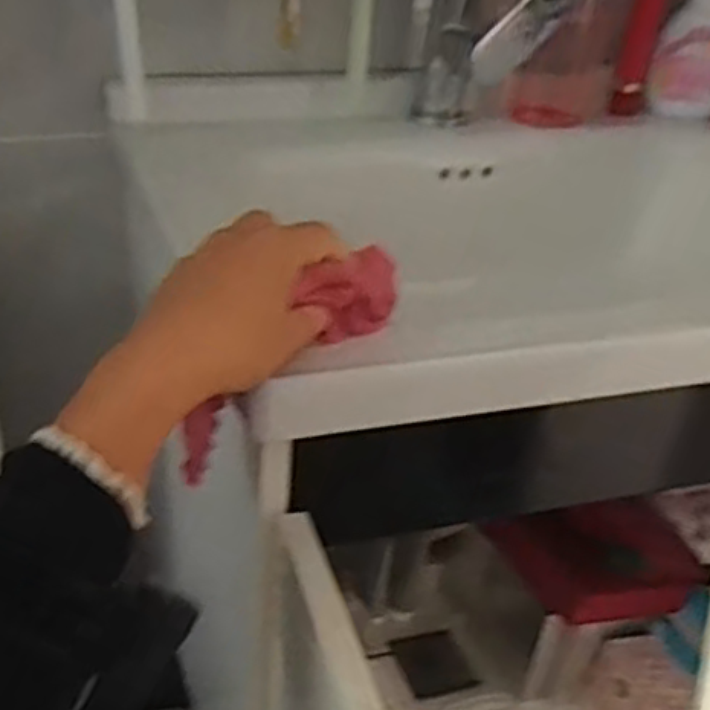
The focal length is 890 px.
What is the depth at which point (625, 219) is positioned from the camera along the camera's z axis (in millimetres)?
886

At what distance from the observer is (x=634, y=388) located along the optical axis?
1.663ft

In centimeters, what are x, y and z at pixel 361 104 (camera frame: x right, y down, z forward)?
(0.1, -21.8, 85.8)

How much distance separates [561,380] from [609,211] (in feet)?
1.406

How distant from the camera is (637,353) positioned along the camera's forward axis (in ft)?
1.636

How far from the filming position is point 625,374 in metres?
0.502

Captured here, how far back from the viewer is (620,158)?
34.39 inches

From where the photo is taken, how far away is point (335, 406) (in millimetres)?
459

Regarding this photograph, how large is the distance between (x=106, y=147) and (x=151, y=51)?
129 mm

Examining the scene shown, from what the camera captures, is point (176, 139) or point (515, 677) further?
point (515, 677)

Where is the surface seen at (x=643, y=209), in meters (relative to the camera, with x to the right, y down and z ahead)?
(0.257, -0.123, 0.882)

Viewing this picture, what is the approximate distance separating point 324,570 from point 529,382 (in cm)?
14.9

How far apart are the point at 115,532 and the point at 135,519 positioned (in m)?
0.010

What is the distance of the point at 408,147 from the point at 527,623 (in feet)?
1.537

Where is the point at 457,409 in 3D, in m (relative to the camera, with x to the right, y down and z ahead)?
(0.053, 0.032, 0.486)

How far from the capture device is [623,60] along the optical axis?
95.2cm

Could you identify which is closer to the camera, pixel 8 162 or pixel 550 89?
pixel 8 162

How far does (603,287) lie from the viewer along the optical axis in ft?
2.948

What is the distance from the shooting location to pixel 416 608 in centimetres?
98.7

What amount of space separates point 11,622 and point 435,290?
607 millimetres
